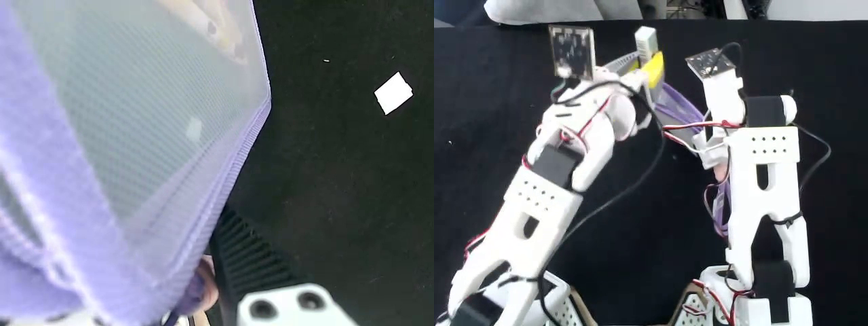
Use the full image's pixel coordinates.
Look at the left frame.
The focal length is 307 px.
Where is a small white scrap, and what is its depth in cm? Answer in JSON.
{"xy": [393, 94], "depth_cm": 23.7}
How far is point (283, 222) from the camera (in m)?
0.266
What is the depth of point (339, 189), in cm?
25.8
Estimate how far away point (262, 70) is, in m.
0.229
